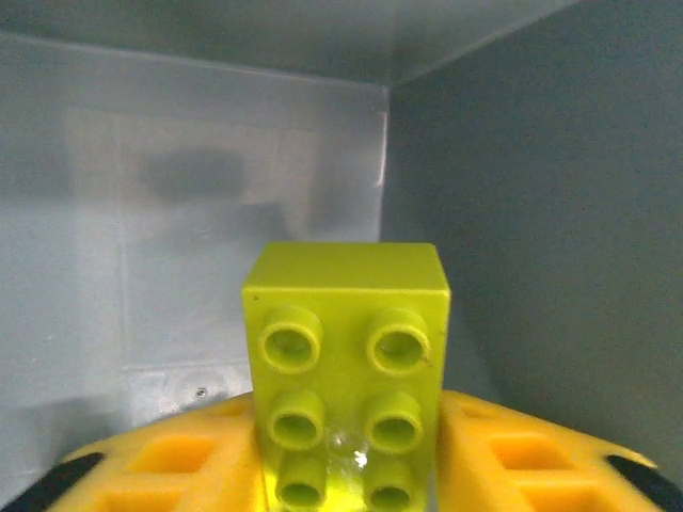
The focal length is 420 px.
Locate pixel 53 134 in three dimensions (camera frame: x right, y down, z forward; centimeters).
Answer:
(-8.5, -3.5, 12.0)

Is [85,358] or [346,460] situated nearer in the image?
[346,460]

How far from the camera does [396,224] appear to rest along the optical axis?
5.75 inches

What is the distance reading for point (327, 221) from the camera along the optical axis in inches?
6.02

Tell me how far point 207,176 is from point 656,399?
128 mm

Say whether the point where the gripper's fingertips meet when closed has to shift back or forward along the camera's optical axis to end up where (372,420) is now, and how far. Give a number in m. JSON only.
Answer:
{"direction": "back", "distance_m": 0.024}

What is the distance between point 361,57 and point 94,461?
11.8 centimetres

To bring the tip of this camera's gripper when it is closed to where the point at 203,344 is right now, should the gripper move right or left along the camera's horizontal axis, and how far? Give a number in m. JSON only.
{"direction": "left", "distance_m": 0.051}

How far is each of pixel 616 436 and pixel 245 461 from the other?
2.47 inches

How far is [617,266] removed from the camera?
7.0 centimetres

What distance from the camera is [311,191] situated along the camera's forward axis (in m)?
0.149

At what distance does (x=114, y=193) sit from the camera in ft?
0.422

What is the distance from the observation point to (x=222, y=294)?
5.71 inches

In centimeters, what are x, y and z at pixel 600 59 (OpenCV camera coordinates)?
(4.5, -3.5, 7.4)

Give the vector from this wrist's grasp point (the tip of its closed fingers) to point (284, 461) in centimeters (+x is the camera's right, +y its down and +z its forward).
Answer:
(-1.3, 0.2, -1.7)

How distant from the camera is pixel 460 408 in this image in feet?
0.260

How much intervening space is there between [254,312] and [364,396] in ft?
0.078

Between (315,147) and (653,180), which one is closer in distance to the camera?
(653,180)

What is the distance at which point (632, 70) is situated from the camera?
0.068m

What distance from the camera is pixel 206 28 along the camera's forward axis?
10.7 cm

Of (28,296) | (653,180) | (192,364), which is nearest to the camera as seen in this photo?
(653,180)

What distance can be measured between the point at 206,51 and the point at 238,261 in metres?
0.066

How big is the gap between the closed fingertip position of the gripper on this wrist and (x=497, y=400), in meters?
0.034

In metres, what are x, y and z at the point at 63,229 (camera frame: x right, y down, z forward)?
(-0.086, -0.008, 0.126)

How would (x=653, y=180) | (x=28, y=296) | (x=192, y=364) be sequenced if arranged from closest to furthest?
(x=653, y=180), (x=28, y=296), (x=192, y=364)

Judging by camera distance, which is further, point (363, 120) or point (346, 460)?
point (363, 120)

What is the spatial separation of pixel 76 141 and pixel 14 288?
48mm
